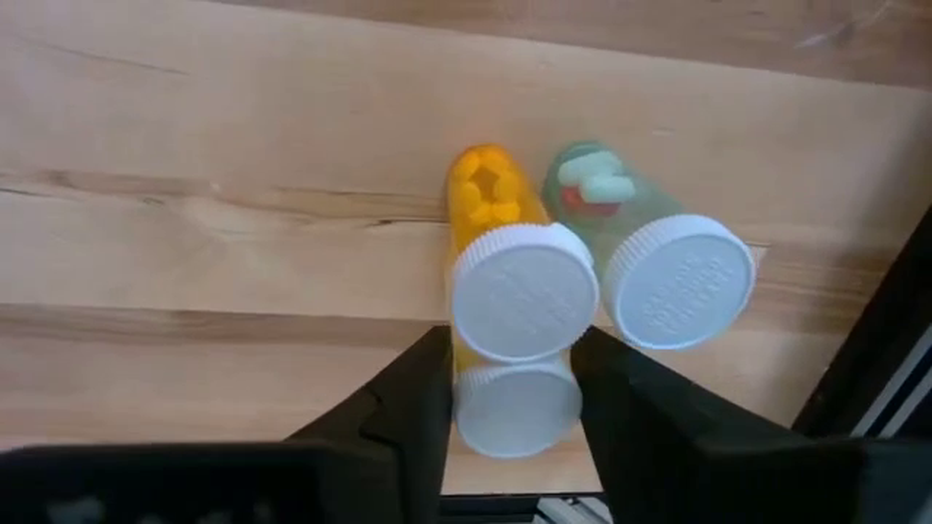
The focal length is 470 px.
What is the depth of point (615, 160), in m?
0.131
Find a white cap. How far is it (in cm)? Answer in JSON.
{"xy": [677, 283], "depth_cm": 8.6}
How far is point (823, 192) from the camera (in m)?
0.150
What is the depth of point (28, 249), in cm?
13.1
